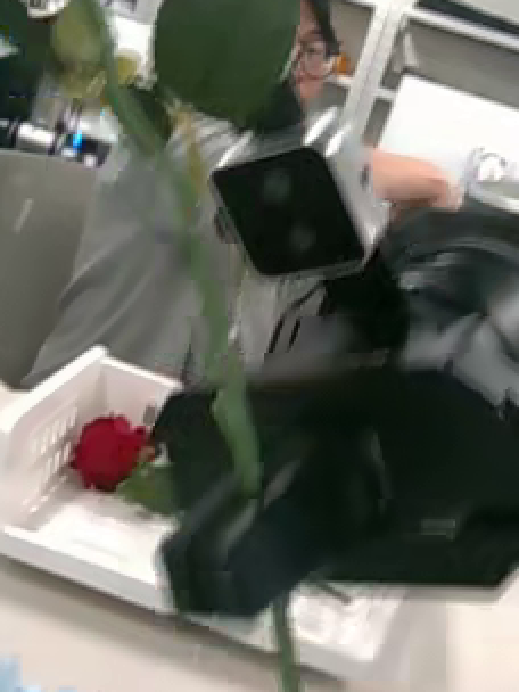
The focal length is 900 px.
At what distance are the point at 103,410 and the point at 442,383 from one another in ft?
2.473

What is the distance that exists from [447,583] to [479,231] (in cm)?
16.3

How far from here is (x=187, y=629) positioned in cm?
74.4

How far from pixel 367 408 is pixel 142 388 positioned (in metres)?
0.720

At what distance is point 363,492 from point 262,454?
0.029m

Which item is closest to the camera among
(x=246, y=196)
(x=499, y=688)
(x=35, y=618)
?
(x=246, y=196)

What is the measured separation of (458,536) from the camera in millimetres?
249

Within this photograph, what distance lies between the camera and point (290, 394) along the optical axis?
259 millimetres

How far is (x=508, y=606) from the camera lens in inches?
37.64

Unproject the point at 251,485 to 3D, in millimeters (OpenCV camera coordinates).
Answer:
(-2, 36, 237)

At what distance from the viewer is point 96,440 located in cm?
87.6

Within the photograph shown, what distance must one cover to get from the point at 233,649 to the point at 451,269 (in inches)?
19.96

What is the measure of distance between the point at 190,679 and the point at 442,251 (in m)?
0.464

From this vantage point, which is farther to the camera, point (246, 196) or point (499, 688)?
point (499, 688)

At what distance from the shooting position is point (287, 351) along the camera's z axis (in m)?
0.280

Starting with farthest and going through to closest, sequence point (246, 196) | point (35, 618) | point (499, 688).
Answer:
1. point (499, 688)
2. point (35, 618)
3. point (246, 196)

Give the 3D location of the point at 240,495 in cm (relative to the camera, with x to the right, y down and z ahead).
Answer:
(-0.5, 3.8, 23.5)

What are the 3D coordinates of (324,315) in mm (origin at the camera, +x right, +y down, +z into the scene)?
(21, -11, 294)

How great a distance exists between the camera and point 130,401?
95.3 centimetres

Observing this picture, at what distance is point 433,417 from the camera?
243 millimetres

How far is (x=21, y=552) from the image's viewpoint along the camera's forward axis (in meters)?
0.722
